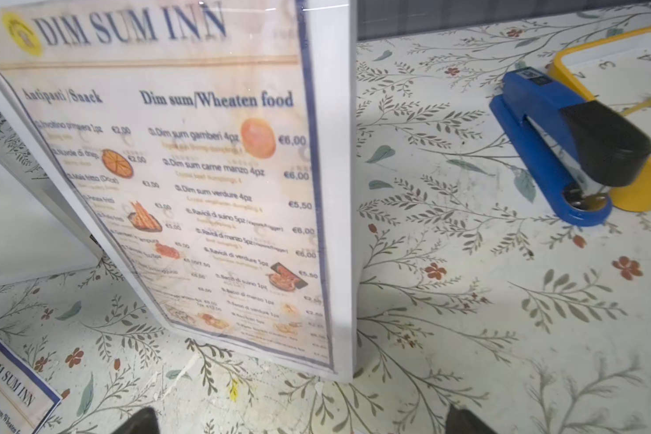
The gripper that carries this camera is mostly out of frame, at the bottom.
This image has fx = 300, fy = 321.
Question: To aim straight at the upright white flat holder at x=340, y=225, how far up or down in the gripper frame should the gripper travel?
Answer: Up by 4.2cm

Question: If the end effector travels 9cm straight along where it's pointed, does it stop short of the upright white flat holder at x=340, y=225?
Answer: No

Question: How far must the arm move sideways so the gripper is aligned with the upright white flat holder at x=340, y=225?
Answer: Right by 1.3cm

